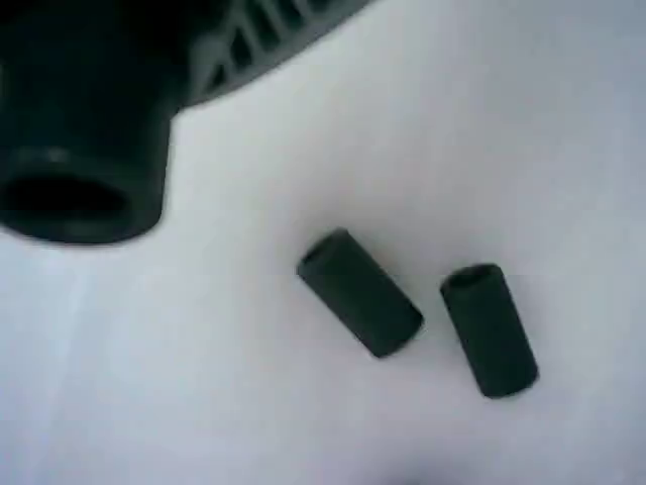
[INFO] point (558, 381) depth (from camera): 271 mm
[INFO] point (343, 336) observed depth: 274 mm
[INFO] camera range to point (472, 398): 266 mm
